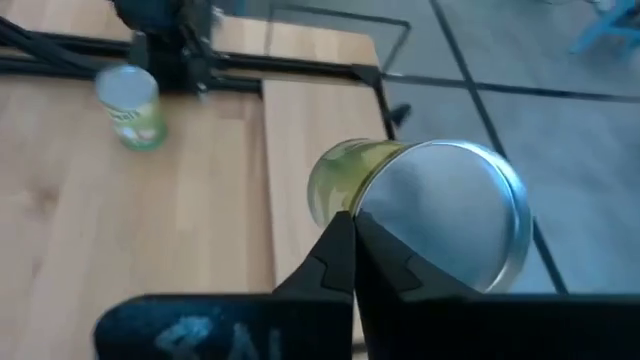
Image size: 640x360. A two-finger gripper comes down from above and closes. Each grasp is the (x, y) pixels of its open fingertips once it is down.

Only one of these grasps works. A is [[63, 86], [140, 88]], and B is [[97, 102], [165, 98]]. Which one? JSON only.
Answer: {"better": "B", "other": "finger_hits_object"}

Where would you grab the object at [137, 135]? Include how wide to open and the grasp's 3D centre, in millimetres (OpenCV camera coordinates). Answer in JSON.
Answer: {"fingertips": [[94, 110], [167, 93]], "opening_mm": 90, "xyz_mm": [-249, -101, 427]}

